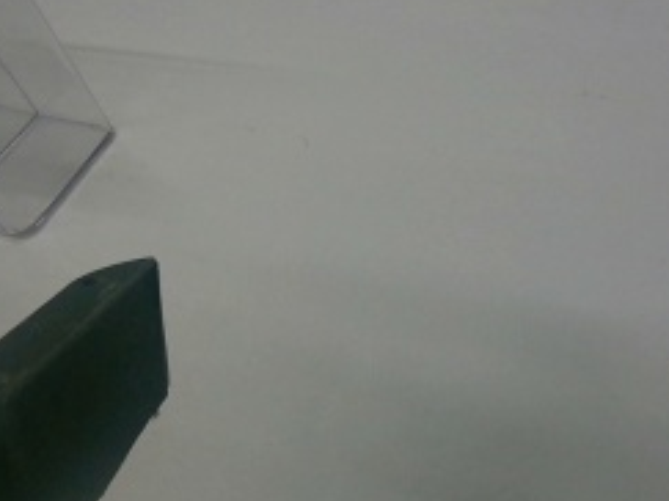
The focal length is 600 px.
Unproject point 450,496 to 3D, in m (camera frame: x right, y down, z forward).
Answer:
(0.027, 0.058, 0.139)

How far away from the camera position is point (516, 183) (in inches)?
7.52

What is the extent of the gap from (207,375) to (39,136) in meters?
0.107

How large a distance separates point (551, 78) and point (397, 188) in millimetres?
76

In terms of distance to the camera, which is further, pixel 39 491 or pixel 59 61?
pixel 59 61

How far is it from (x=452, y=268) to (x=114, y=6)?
0.233 metres

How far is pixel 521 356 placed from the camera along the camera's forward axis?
156 mm

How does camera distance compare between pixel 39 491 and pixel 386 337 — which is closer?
pixel 39 491

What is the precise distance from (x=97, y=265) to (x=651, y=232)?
17.5cm

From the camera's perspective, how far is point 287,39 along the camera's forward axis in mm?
261

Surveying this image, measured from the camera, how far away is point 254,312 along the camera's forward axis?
0.591ft

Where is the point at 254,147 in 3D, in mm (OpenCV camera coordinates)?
(-29, -38, 224)

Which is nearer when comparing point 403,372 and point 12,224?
point 403,372

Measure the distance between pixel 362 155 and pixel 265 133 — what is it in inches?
1.60

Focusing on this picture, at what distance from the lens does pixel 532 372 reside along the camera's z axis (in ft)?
0.501

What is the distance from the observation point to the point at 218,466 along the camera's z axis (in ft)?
0.507

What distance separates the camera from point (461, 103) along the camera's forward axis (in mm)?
218

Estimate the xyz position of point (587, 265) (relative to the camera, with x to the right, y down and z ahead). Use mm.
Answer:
(73, 4, 168)

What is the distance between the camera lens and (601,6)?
23.7 centimetres

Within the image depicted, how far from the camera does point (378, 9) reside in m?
0.263

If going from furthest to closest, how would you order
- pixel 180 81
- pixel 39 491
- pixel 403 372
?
pixel 180 81, pixel 403 372, pixel 39 491

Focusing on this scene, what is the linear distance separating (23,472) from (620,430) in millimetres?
128

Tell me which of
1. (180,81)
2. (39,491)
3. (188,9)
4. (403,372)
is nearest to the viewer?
(39,491)
